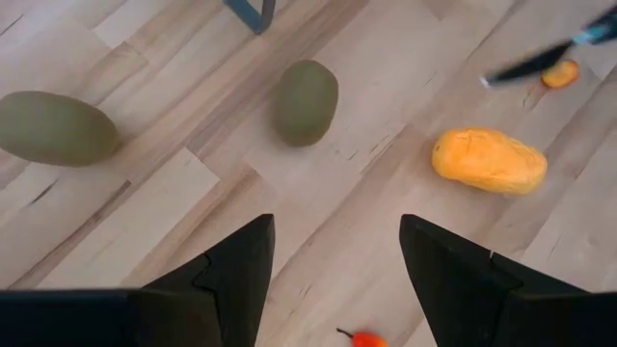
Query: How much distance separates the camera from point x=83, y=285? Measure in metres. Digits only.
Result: 0.246
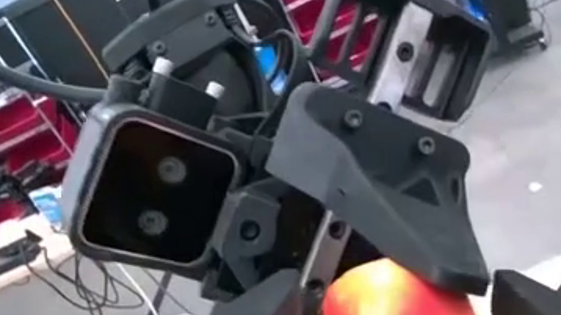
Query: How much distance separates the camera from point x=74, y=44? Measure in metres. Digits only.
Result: 3.937
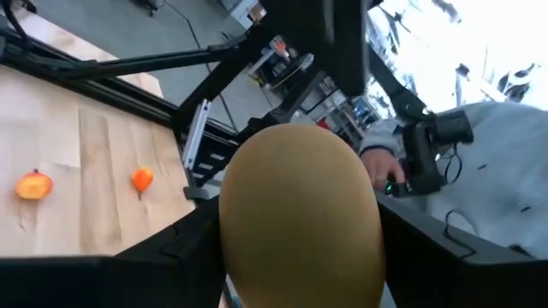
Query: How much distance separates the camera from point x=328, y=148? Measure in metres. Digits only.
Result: 0.076
